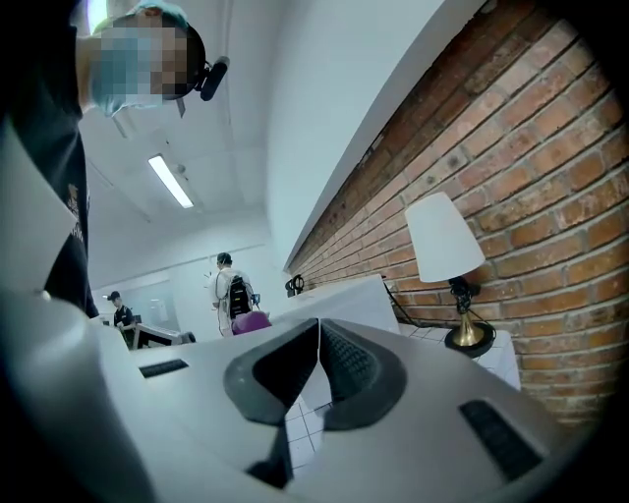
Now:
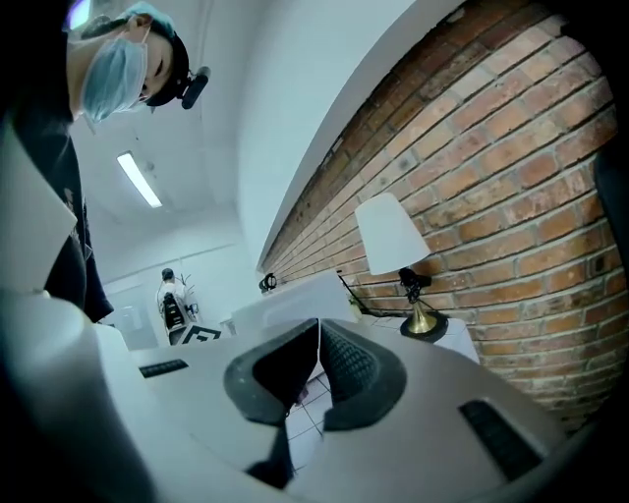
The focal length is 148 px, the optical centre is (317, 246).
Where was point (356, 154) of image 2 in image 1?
[399, 151]
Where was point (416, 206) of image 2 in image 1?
[467, 208]
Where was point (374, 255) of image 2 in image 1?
[428, 261]
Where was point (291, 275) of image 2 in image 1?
[320, 278]
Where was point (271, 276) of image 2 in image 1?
[299, 278]
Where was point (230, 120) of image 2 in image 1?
[258, 123]
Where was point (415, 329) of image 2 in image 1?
[460, 341]
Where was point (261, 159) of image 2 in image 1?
[293, 159]
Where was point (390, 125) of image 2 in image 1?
[436, 120]
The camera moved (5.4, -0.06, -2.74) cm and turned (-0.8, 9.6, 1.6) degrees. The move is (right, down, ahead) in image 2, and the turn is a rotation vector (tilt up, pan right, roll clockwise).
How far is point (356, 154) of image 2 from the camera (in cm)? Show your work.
In image 1: (399, 151)
Lens distortion: too large to triangulate
Depth ≈ 47.9 cm
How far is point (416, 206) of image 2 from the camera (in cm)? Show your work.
In image 1: (467, 208)
Lens distortion: too large to triangulate
Depth ≈ 36.7 cm
